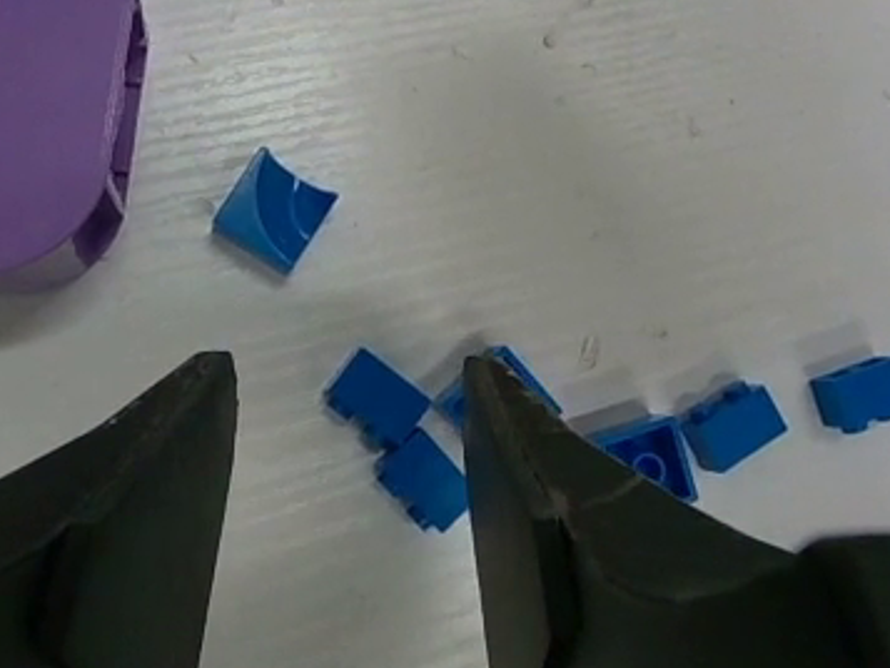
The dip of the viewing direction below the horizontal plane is 76°.
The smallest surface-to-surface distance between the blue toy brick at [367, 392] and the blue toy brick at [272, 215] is 1.8 cm.
